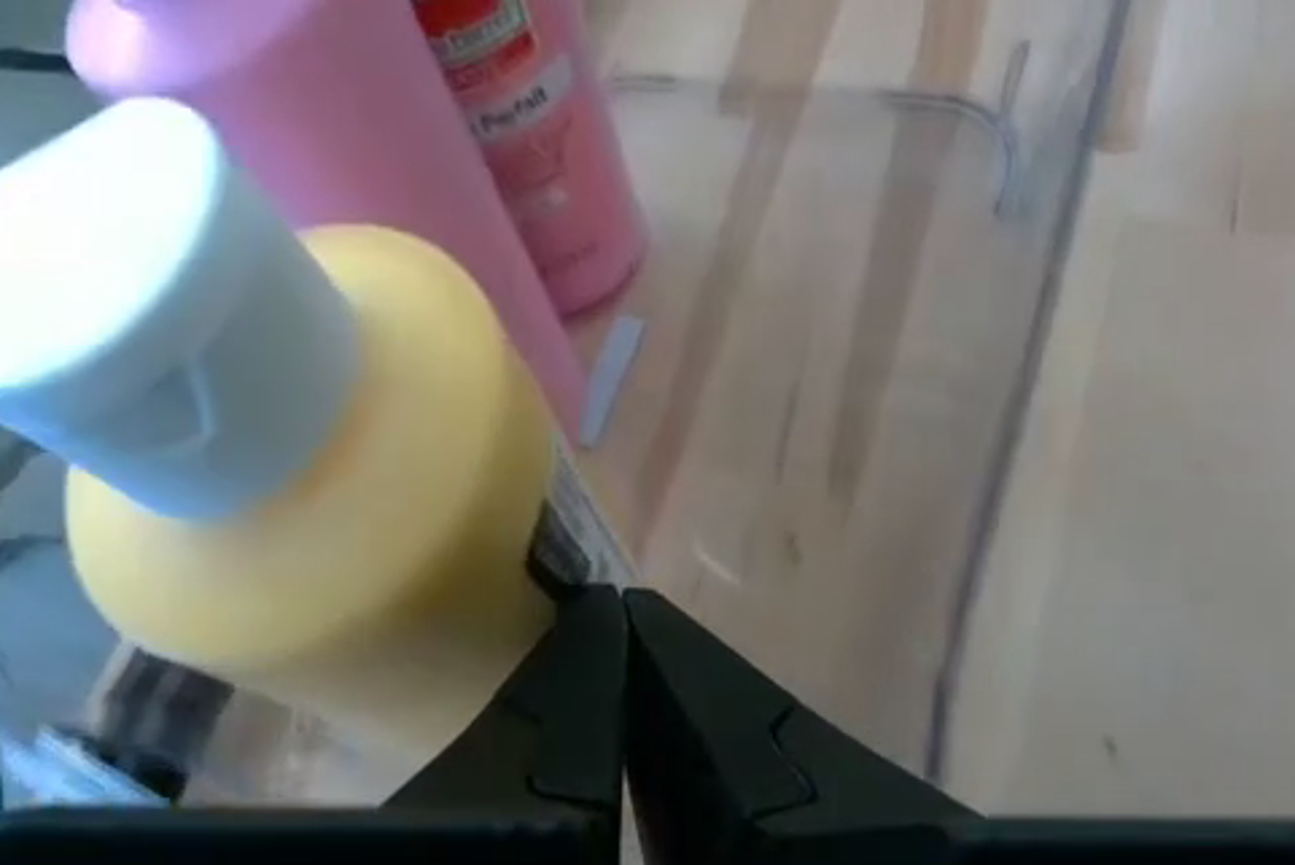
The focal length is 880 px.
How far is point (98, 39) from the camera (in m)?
0.12
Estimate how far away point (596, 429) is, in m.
0.23
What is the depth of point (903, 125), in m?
0.25
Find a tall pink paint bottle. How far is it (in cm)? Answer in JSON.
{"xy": [305, 76], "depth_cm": 12.4}
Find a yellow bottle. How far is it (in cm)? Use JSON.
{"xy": [275, 389], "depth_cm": 7.0}
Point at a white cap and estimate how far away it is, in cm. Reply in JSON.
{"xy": [133, 322], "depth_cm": 5.8}
